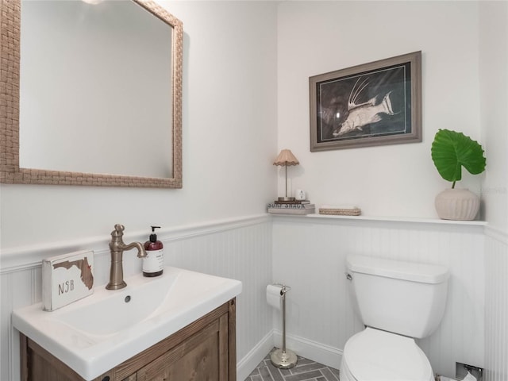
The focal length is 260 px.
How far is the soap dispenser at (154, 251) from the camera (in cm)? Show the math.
Edge pixels: (152, 226), (152, 277)
True size ≈ 19.6 cm
Size in the image = 277 - 226 = 51 px
Distance = focal length × true size / size in the image = 260 × 19.6 / 51 = 99.9 cm
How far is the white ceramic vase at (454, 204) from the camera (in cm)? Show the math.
Edge pixels: (434, 203), (480, 203)
True size ≈ 23.9 cm
Size in the image = 480 - 434 = 46 px
Distance = focal length × true size / size in the image = 260 × 23.9 / 46 = 135.1 cm
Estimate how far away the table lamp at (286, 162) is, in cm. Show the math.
Edge pixels: (297, 158), (284, 199)
True size ≈ 31.1 cm
Size in the image = √((297 - 284)² + (199 - 158)²) = 43 px
Distance = focal length × true size / size in the image = 260 × 31.1 / 43 = 188.0 cm
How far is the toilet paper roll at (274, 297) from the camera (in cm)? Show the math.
Edge pixels: (275, 285), (275, 308)
True size ≈ 16.1 cm
Size in the image = 308 - 285 = 23 px
Distance = focal length × true size / size in the image = 260 × 16.1 / 23 = 182.0 cm
